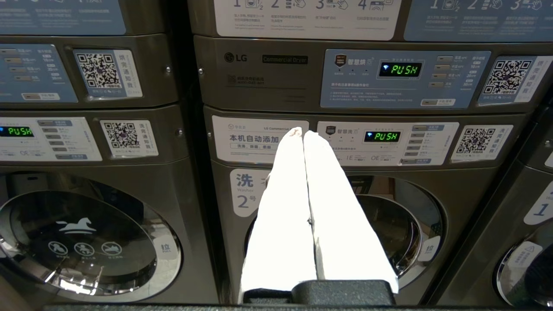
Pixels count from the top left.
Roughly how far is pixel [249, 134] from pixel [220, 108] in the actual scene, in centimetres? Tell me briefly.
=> Just about 7.6cm.
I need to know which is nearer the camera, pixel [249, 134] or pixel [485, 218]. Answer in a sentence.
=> Pixel [249, 134] is closer.
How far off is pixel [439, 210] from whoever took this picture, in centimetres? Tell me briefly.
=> Depth: 70.3cm.
